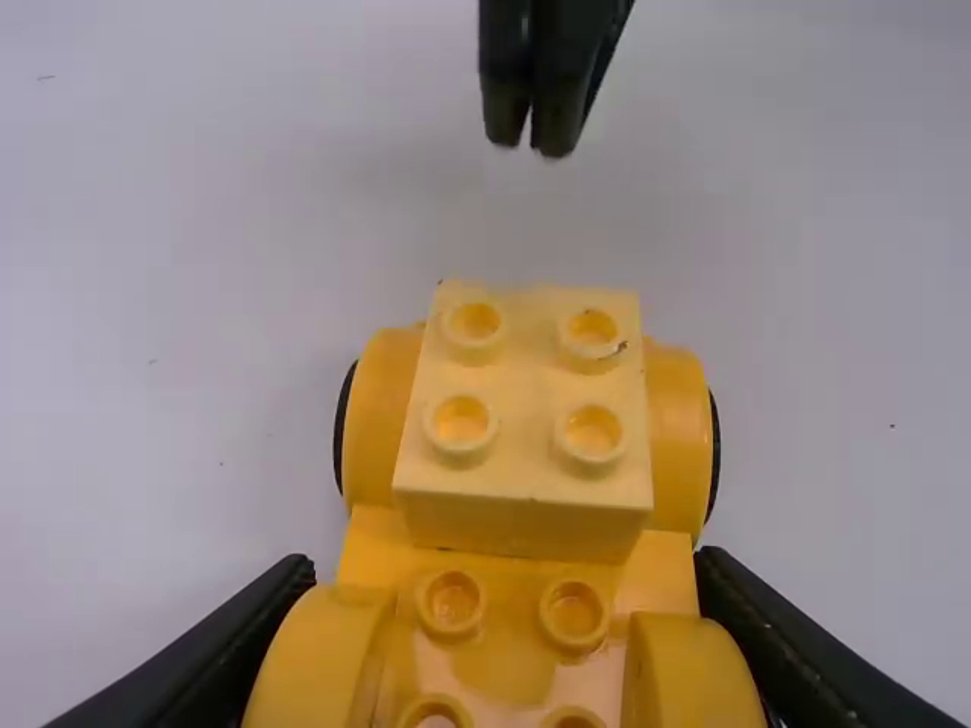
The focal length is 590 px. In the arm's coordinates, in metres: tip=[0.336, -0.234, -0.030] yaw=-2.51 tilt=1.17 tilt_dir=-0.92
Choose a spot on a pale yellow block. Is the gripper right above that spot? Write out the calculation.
Pale yellow block: at (524, 417)
Going straight down, the gripper lands at: (501, 584)
Gap right in the image ≈ 0.004 m
Gap up in the image ≈ 0.008 m
Image right, in the arm's axes = (cos(yaw), sin(yaw)) = (cos(-2.51), sin(-2.51)) = (-0.807, -0.590)
Image up, in the arm's axes = (-sin(yaw), cos(yaw)) = (0.590, -0.807)
Move = gap right * image right + gap up * image up = 0.004 * (-0.807, -0.590) + 0.008 * (0.590, -0.807) = (0.001, -0.009) m
New position = tip + move = (0.336, -0.234) + (0.001, -0.009) = (0.337, -0.243) m
Length of the move = sqrt(0.001^2 + (-0.009)^2) = 0.009 m
Lined up (within 0.02 m)? 0.009 < 0.02, so yes
